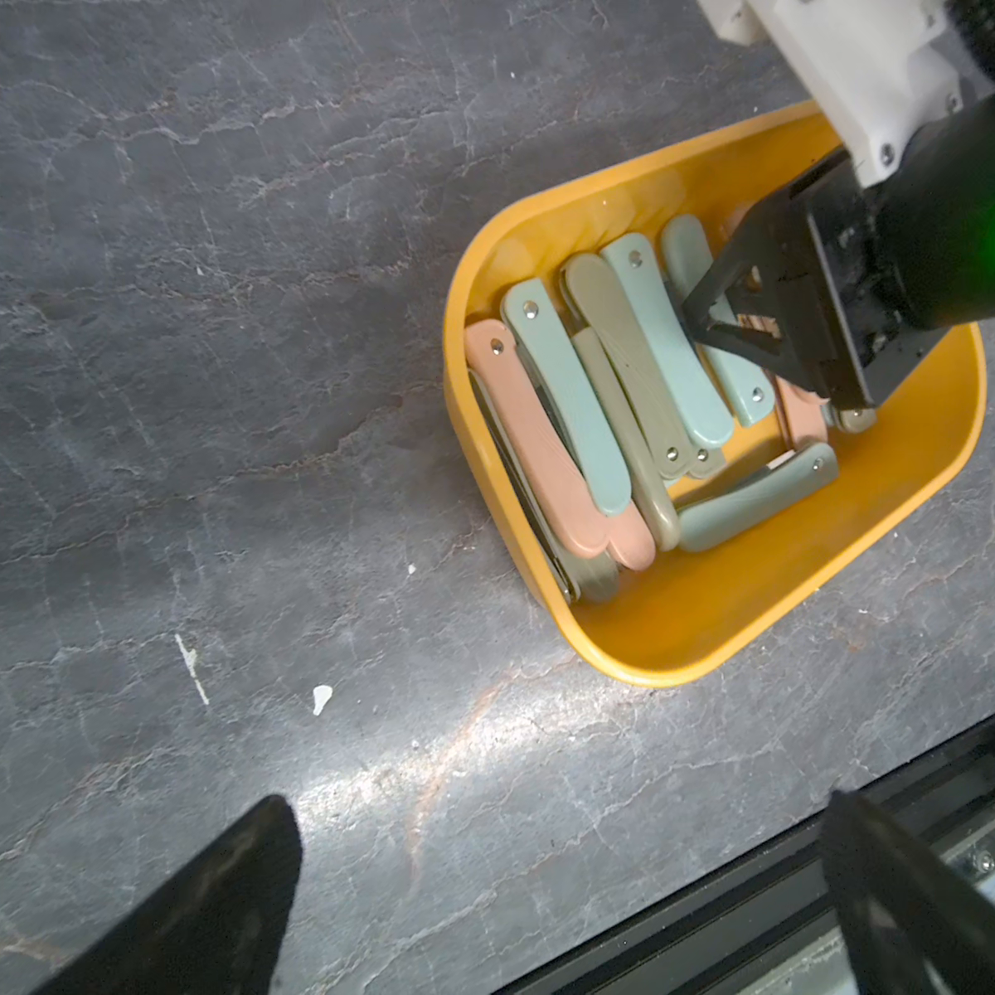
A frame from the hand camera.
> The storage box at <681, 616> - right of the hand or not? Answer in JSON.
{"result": true}
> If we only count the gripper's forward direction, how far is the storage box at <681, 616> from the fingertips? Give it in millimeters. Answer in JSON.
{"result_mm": 120}
